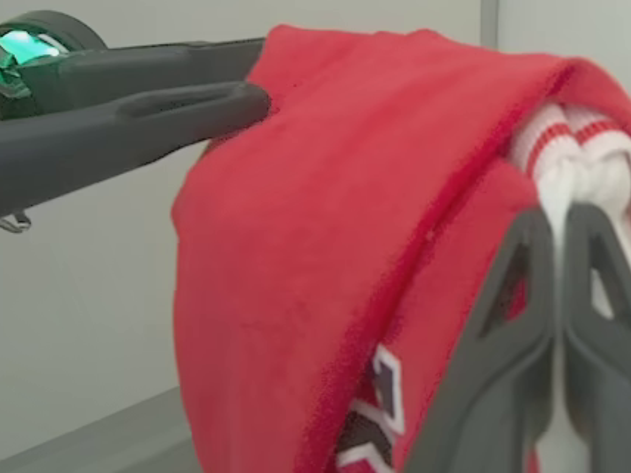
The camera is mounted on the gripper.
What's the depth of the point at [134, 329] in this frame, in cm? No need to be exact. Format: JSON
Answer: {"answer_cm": 82}
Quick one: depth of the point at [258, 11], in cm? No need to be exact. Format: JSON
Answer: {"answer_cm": 79}
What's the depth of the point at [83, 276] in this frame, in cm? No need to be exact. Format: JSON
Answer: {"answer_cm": 78}
